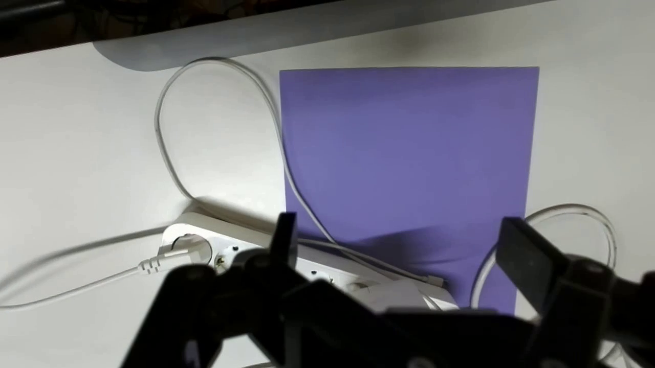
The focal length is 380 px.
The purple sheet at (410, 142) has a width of 248 mm.
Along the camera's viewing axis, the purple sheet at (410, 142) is 386 mm out.
